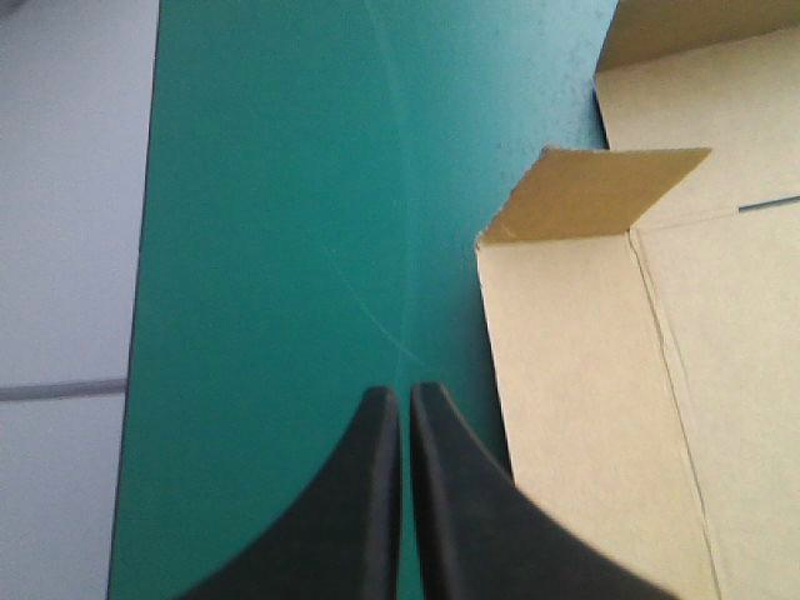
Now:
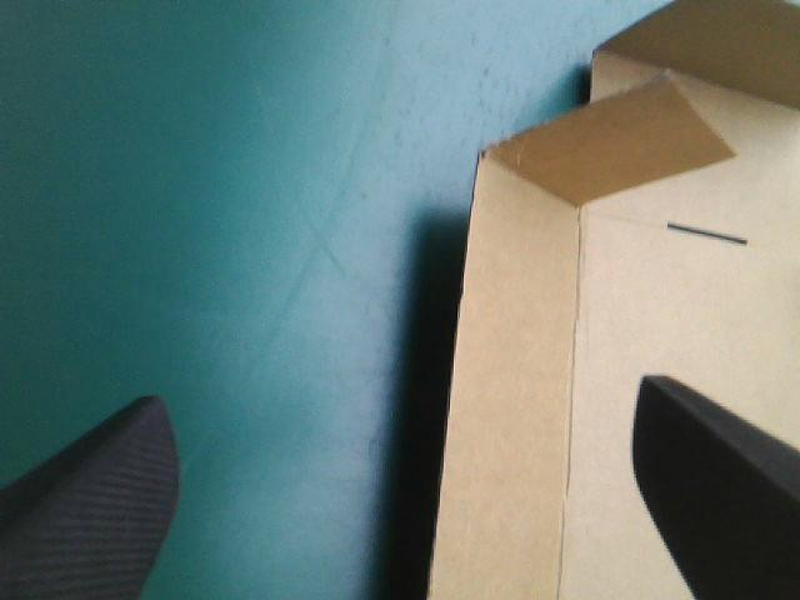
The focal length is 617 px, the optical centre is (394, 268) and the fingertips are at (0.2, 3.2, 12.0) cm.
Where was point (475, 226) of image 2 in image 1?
[492, 310]
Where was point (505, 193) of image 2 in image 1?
[517, 264]
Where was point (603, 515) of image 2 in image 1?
[754, 529]
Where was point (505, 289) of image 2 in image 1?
[552, 350]
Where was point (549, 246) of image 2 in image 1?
[599, 286]
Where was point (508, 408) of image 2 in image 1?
[594, 452]
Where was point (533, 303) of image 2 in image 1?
[595, 348]
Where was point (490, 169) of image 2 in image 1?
[490, 253]
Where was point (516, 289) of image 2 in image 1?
[568, 344]
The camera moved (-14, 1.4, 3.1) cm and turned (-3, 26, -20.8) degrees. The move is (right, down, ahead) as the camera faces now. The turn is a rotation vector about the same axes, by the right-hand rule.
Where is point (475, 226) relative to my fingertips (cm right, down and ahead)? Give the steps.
Same point in image 1: (492, 310)
Lens distortion: small
Without the rotation = (492, 310) rotated by (3, -26, 20.8) degrees = (196, 260)
Disparity in x = 196 − 475 = -279 px
Pixels from centre = 196 − 394 = -198 px
Depth = (focal length × move right − pixels from centre × move ahead) ÷ disparity = (617 × (-14) − (-198) × 3.1) ÷ (-279) = (-8638 − (-613.8)) ÷ (-279) = -8024.2 ÷ (-279) = 28.8 cm
Right of the camera = (x − centre x) × depth ÷ focal length = (475 − 394) × 28.8 ÷ 617 = 3.8 cm
Down from the camera = (y − centre y) × depth ÷ focal length = (226 − 268) × 28.8 ÷ 617 = -2.0 cm
From the fingertips = (right, down, depth) − fingertips = (3.8, -2.0, 28.8) − (0.2, 3.2, 12.0) = (3.6, -5.2, 16.8) cm
Is that point where the fingertips would close? no
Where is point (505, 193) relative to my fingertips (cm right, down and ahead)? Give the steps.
Same point in image 1: (517, 264)
Lens distortion: small
Without the rotation = (517, 264) rotated by (3, -26, 20.8) degrees = (237, 224)
Disparity in x = 237 − 505 = -268 px
Pixels from centre = 237 − 394 = -157 px
Depth = (focal length × move right − pixels from centre × move ahead) ÷ disparity = (617 × (-14) − (-157) × 3.1) ÷ (-268) = (-8638 − (-486.7)) ÷ (-268) = -8151.3 ÷ (-268) = 30.4 cm
Right of the camera = (x − centre x) × depth ÷ focal length = (505 − 394) × 30.4 ÷ 617 = 5.5 cm
Down from the camera = (y − centre y) × depth ÷ focal length = (193 − 268) × 30.4 ÷ 617 = -3.7 cm
From the fingertips = (right, down, depth) − fingertips = (5.5, -3.7, 30.4) − (0.2, 3.2, 12.0) = (5.3, -6.9, 18.4) cm
Is that point where the fingertips would close? no
